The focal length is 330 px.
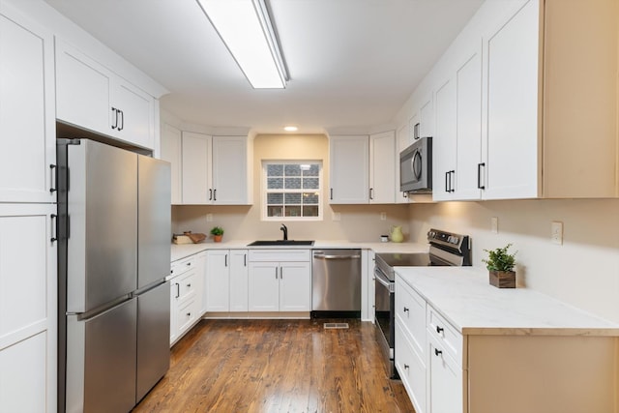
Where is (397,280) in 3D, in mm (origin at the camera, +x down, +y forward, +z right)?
(539, 2404, 642)

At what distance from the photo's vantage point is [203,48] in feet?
6.71

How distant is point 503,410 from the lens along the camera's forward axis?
1259mm

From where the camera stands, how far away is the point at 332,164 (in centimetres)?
418

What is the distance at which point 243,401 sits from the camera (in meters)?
2.24

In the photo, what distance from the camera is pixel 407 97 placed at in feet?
9.88

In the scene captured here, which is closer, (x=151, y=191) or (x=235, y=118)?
(x=151, y=191)

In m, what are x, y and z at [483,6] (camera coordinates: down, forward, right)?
(-1.00, 1.64, 0.87)

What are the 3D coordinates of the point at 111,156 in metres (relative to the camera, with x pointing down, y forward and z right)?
(-0.28, 1.85, -1.12)

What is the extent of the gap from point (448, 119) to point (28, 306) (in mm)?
2493

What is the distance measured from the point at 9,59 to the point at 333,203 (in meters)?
3.29

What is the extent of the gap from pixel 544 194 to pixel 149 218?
7.25 feet

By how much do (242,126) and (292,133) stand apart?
2.47ft

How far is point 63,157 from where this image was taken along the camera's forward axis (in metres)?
1.66

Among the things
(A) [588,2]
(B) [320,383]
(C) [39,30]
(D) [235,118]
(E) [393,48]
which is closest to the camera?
(A) [588,2]

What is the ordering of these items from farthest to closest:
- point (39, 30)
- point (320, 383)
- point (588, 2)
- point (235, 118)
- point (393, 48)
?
point (235, 118) > point (320, 383) > point (393, 48) > point (39, 30) > point (588, 2)

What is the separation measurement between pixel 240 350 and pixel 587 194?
2847 millimetres

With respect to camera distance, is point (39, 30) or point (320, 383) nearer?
point (39, 30)

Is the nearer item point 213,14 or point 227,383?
point 213,14

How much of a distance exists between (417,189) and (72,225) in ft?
7.58

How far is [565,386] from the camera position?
1239mm

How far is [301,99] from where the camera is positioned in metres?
3.02

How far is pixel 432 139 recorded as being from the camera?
7.99 feet
